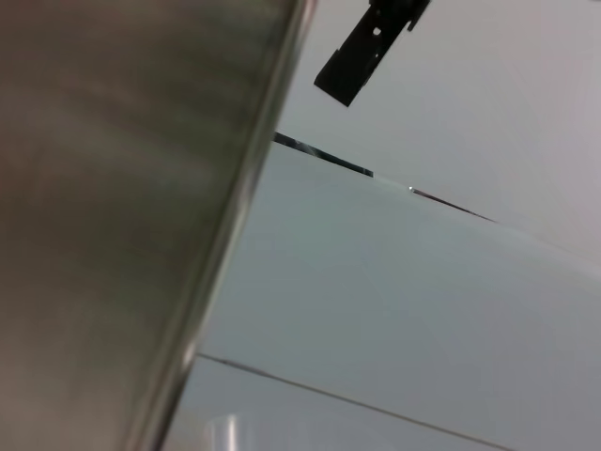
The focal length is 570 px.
Out of the point at column 408, row 94 and the point at column 436, row 433, which is closer in?
Answer:
point at column 436, row 433
How far is the point at column 323, row 248 from where the picture was taken (centimeters)?
Answer:
72.8
What's the range from the camera to the point at column 527, row 97 (centimeters)?
Answer:
77.1
Let me know the depth of the point at column 235, row 418. Give it in centimeters.
Answer:
52.2
